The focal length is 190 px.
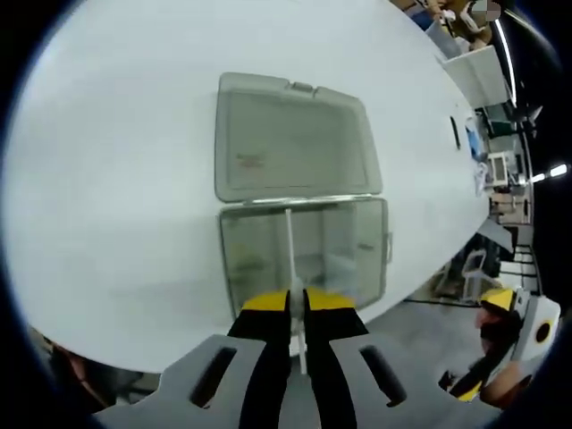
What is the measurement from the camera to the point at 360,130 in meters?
0.200

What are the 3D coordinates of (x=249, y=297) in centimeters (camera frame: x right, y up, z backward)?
(-4.4, -8.9, -17.3)

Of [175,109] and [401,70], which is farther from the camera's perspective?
[401,70]

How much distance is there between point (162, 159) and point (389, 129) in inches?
12.13

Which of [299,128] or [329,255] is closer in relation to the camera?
[299,128]

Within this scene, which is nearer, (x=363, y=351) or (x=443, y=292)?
(x=363, y=351)

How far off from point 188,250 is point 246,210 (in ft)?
0.217

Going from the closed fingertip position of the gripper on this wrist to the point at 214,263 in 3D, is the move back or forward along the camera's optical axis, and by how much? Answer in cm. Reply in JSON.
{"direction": "forward", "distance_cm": 3.6}

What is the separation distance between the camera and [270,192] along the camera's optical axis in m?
0.151

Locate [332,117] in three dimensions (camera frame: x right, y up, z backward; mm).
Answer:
(43, 102, -193)

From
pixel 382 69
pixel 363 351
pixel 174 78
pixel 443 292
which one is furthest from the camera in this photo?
pixel 443 292

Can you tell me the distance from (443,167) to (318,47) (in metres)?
0.395

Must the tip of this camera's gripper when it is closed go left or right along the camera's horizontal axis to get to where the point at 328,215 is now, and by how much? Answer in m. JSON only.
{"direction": "right", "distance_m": 0.041}

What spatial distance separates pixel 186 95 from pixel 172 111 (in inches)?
0.87

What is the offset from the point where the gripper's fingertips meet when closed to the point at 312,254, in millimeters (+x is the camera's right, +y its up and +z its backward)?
(23, 1, -76)

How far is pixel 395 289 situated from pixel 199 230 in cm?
30.9

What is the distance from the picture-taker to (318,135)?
0.186 m

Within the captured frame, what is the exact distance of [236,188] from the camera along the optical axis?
13.5 cm

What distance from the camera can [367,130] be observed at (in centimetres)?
19.9

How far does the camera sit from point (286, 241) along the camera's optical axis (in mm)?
189

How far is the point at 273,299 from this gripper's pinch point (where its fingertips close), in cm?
3.1

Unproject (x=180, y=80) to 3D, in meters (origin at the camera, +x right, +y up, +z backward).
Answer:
(-0.117, 0.131, -0.137)

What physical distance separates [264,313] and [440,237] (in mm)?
448

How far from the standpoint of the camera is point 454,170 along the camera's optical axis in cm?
40.1

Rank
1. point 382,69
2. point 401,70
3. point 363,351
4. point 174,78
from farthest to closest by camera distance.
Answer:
1. point 401,70
2. point 382,69
3. point 174,78
4. point 363,351

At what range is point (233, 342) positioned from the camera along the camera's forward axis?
0.056 meters

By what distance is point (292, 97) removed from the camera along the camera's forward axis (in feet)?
0.557
